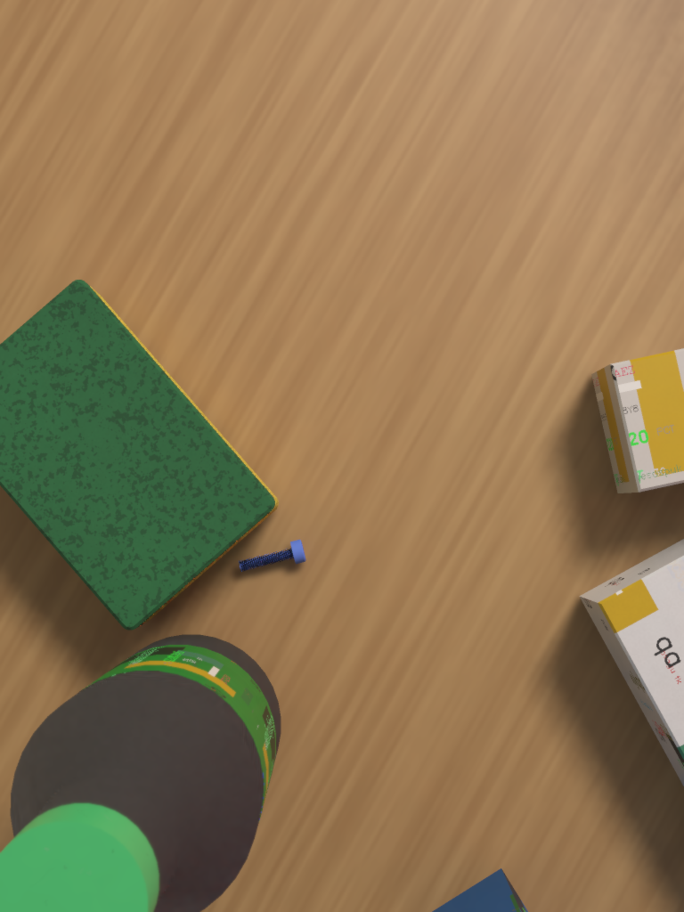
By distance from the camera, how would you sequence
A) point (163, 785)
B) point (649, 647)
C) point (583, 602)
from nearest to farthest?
point (163, 785) → point (649, 647) → point (583, 602)

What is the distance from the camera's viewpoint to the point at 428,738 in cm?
50.6

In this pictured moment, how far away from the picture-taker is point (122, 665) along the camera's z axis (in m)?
0.425

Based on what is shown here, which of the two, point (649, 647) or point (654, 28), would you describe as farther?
point (654, 28)

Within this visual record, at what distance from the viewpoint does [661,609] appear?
1.543 ft

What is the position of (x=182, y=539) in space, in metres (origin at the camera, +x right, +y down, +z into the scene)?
(-0.050, 0.026, 0.476)

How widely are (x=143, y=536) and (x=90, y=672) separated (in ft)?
0.198

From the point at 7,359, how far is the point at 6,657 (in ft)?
0.333

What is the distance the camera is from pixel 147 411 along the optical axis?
47.7cm

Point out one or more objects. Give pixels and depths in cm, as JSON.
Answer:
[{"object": "sponge", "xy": [118, 459], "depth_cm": 47.7}]

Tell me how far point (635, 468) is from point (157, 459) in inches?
5.84

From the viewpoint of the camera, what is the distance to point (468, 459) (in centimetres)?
51.0

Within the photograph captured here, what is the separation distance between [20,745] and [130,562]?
0.265ft

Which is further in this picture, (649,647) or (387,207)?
(387,207)

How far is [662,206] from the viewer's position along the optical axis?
1.682 feet

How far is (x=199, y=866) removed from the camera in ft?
1.116

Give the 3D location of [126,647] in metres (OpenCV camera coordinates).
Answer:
(-0.071, 0.064, 0.507)

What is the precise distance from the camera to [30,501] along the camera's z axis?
0.476 metres
